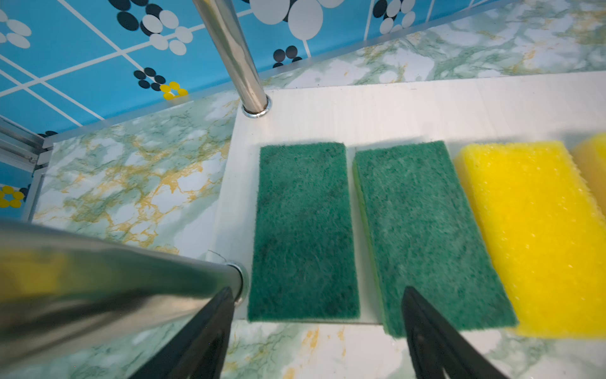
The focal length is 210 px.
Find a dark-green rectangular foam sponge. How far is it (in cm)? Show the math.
Location: (426, 243)
Opposite edges: (370, 251), (479, 230)
Size in the image = sqrt((479 - 370)**2 + (251 - 230)**2) = 111 px
True size ~ 7.0 cm
Distance from the camera = focal length * true size / size in the image = 210 * 7.0 / 111 = 13.2 cm
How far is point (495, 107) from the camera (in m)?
0.197
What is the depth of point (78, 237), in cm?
6.7
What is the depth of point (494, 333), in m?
0.183
